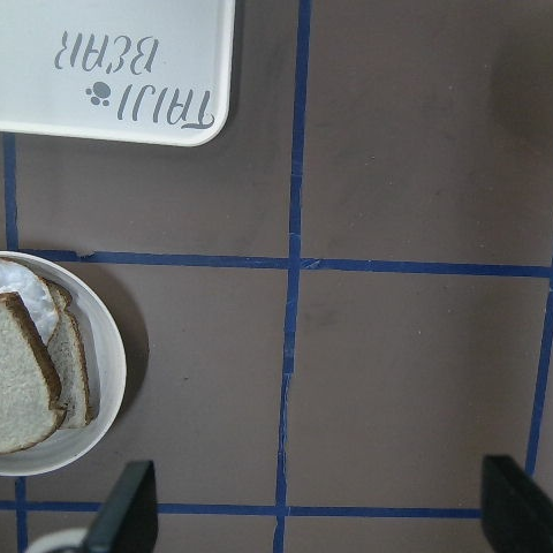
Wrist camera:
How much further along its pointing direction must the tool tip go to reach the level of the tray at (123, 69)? 303 mm
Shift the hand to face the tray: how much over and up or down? 137 mm to the left, 195 mm up
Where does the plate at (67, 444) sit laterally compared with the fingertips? 202 mm to the left
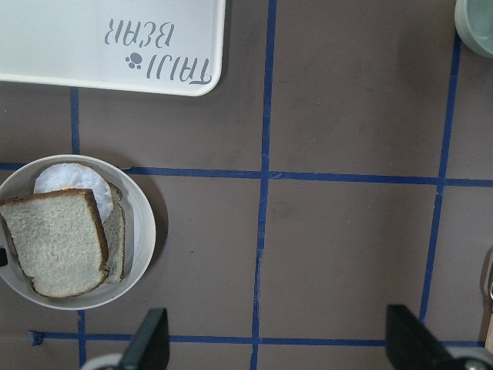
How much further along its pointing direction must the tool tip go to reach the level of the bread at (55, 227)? 268 mm
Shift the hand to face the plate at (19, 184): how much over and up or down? 302 mm to the left, 26 mm up
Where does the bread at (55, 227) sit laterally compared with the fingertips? 244 mm to the left
